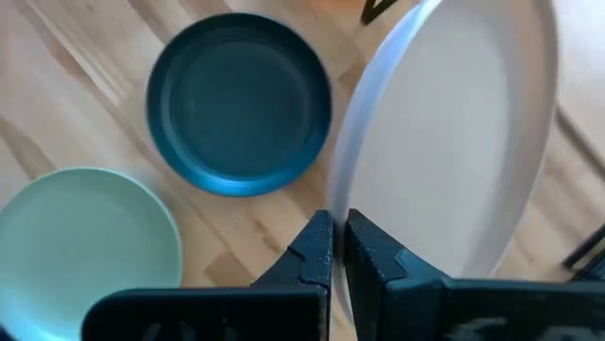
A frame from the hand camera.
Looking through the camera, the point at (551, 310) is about 3.5 centimeters away.
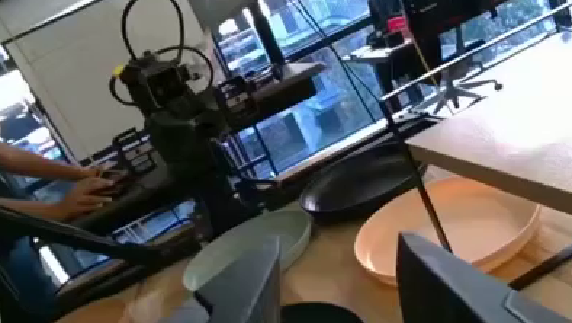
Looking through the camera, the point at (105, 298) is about 71.6 centimeters away.
